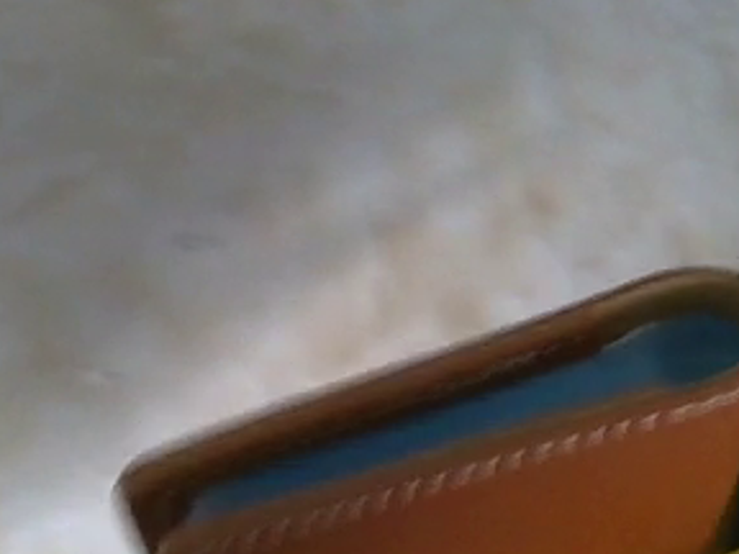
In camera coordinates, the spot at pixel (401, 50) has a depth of 362 mm.
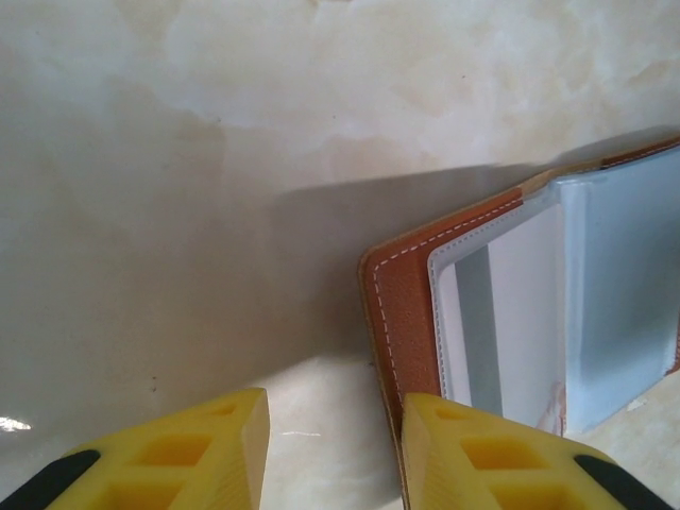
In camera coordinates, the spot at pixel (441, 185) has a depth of 113 mm.
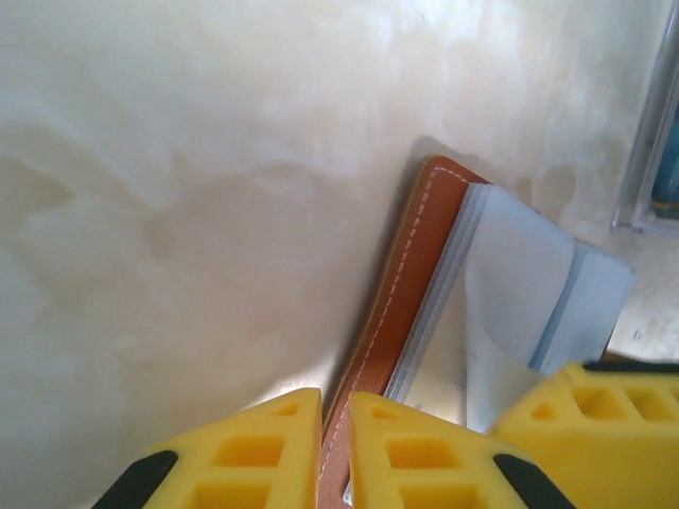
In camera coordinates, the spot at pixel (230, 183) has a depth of 80 mm.
